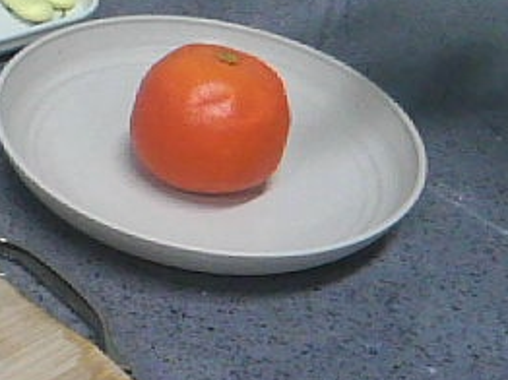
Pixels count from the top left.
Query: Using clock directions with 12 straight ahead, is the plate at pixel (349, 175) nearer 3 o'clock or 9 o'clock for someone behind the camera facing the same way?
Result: 3 o'clock
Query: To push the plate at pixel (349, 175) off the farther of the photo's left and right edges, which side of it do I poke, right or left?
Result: right
